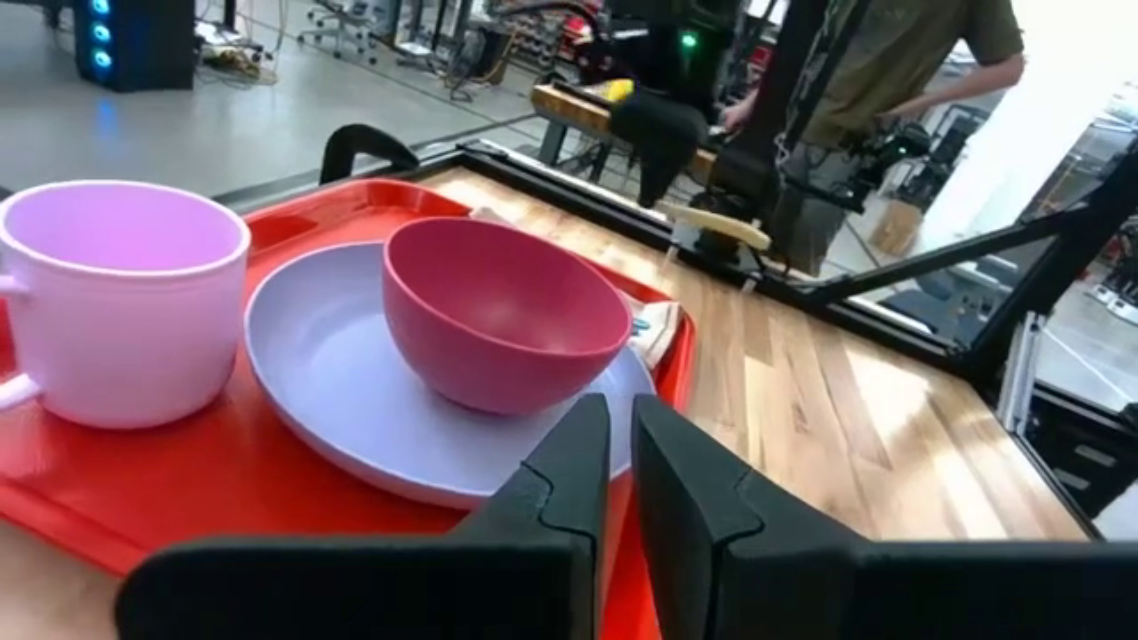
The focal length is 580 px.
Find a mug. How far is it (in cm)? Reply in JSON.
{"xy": [125, 251], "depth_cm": 28.1}
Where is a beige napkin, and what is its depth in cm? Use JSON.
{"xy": [658, 313], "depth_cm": 53.8}
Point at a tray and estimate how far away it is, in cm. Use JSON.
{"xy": [120, 495], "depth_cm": 24.1}
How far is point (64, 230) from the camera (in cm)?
25.7
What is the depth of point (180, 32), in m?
2.95
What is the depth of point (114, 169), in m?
2.17
